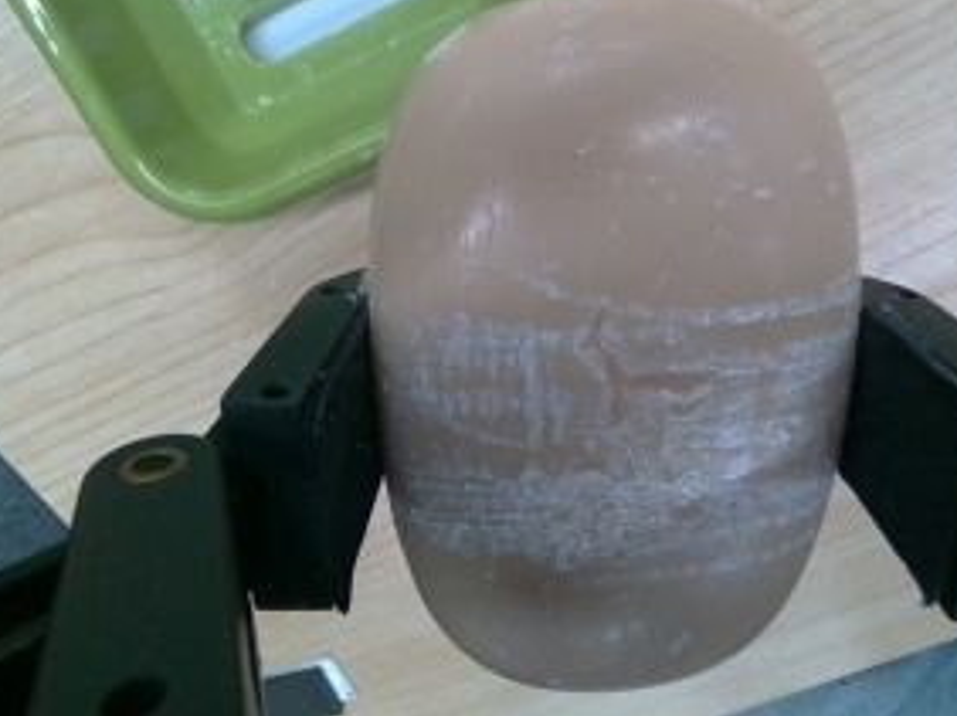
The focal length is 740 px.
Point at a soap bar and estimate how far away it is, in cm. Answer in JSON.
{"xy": [615, 259], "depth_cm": 6.3}
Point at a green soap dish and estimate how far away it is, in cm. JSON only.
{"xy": [235, 25], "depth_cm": 15.3}
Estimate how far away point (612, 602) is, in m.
0.08
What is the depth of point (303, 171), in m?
0.14
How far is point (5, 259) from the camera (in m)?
0.18
